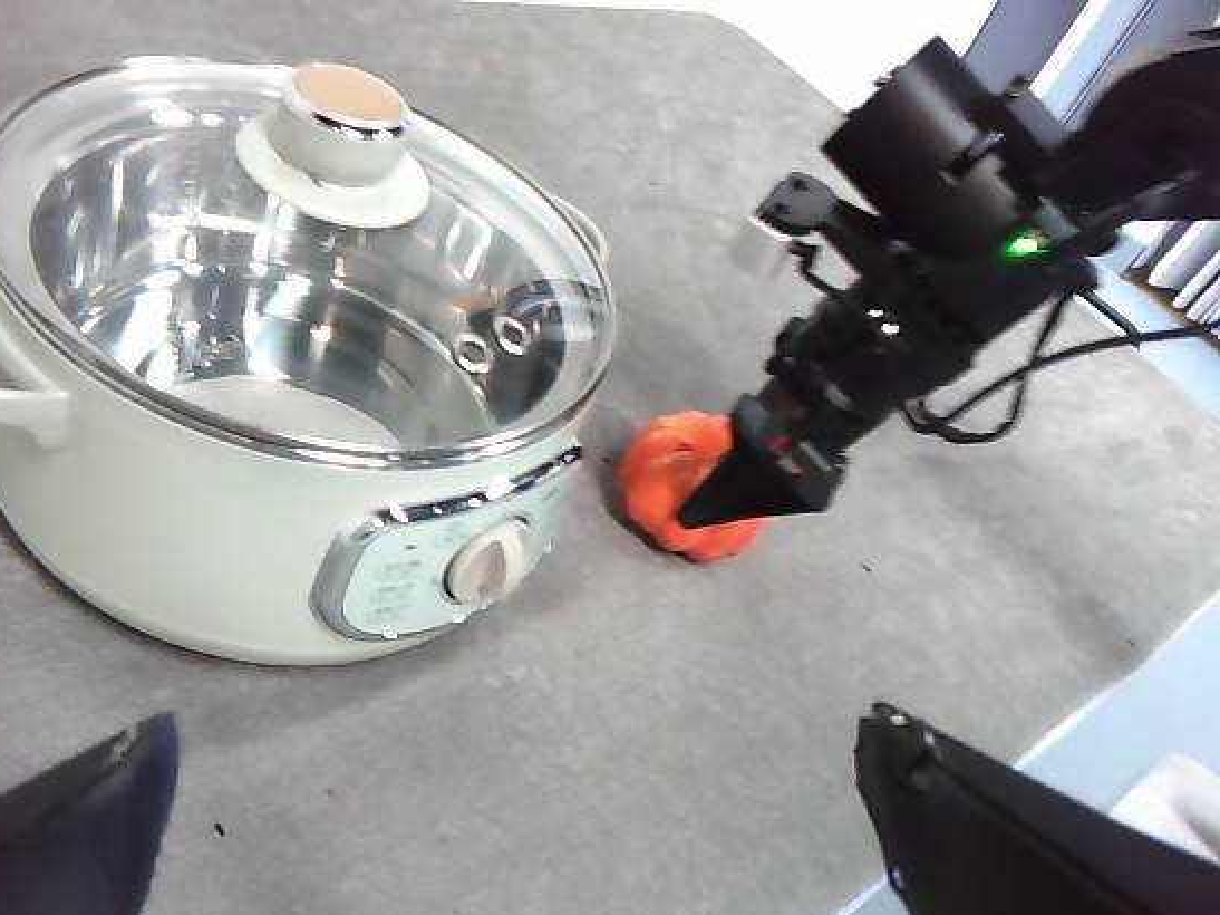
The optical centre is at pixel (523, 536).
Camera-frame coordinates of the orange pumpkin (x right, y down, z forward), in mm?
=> (79, -46, 515)
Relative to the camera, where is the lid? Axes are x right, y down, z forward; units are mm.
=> (-107, -114, 487)
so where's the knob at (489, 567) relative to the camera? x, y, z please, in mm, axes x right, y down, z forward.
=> (-12, 12, 382)
